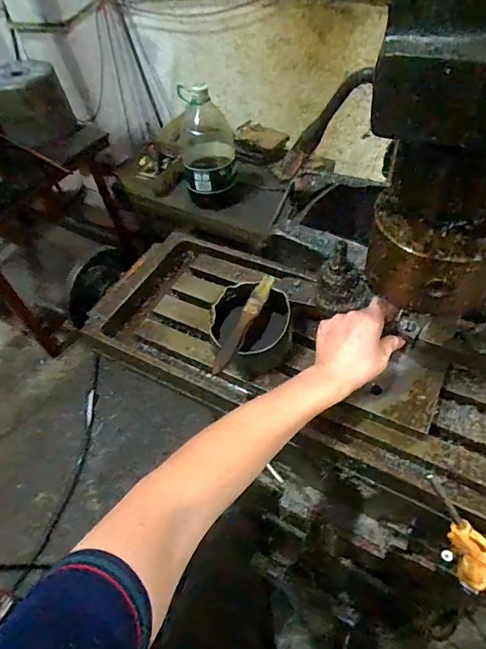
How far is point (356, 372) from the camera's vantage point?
0.439 m

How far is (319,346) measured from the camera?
48.0 centimetres

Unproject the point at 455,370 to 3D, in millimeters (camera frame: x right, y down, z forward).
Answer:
(255, 56, 506)

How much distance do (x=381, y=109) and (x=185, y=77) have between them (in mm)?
1986

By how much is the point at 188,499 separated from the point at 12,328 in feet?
6.607

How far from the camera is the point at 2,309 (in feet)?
6.494

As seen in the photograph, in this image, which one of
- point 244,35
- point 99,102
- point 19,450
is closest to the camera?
point 19,450

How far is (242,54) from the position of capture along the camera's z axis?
176.1 cm

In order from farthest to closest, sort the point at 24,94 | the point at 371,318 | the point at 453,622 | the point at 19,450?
the point at 19,450
the point at 24,94
the point at 453,622
the point at 371,318

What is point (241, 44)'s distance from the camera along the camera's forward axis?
173.5cm

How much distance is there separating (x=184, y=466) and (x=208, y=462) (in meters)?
0.020

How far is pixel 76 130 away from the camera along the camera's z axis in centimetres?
156.0

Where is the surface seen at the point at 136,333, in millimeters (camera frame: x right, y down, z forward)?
(-153, 13, 607)

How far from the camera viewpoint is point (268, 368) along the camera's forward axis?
1.777ft

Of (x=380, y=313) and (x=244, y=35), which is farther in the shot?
(x=244, y=35)

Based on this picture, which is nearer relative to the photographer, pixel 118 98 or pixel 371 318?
pixel 371 318

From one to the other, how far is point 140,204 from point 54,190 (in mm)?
398

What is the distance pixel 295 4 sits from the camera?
138.2cm

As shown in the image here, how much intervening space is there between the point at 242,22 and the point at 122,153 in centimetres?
85.5

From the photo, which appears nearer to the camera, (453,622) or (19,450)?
(453,622)

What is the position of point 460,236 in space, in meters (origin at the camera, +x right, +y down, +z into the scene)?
(0.185, -0.075, 0.358)

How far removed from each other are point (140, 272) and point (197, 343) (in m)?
0.187

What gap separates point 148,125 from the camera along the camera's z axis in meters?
2.183
